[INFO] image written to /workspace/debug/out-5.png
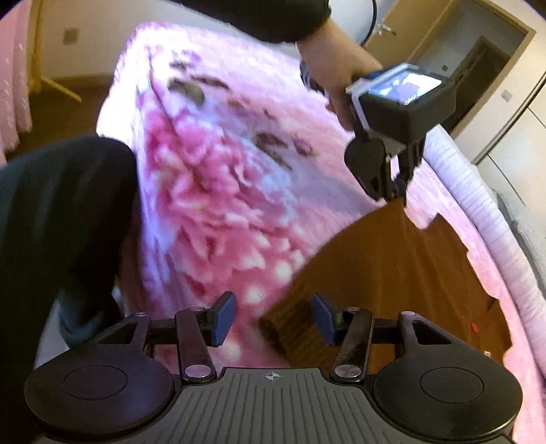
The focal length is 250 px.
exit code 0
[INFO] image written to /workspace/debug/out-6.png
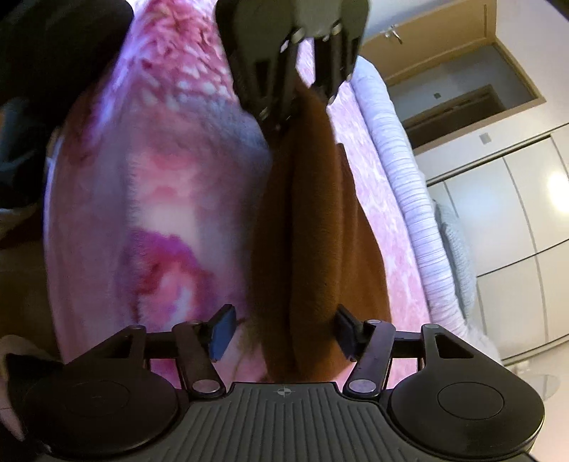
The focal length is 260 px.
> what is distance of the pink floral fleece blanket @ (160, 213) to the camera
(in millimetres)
145
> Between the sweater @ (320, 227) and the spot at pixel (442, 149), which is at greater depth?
spot at pixel (442, 149)
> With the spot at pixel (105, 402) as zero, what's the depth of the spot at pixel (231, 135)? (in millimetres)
172
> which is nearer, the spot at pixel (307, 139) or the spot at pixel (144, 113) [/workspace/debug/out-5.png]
spot at pixel (144, 113)
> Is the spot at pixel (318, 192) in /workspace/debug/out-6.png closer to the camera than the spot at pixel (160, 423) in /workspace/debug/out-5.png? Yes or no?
No.
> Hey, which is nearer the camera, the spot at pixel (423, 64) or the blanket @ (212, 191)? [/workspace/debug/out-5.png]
blanket @ (212, 191)
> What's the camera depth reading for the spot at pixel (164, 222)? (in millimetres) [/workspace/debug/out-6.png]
146
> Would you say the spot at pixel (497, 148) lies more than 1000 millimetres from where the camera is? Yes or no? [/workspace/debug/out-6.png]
Yes.
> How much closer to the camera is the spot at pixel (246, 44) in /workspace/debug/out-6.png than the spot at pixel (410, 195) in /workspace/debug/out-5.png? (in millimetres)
369
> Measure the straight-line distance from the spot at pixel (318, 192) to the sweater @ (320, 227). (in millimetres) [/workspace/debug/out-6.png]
20
